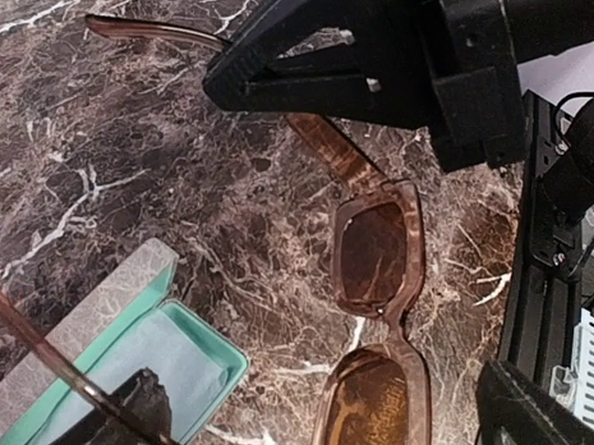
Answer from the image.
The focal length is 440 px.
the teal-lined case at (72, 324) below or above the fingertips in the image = above
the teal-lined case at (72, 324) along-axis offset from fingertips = 56 mm
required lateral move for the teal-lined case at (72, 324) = left
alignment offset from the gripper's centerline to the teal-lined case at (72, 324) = 109 mm left, then 44 mm down
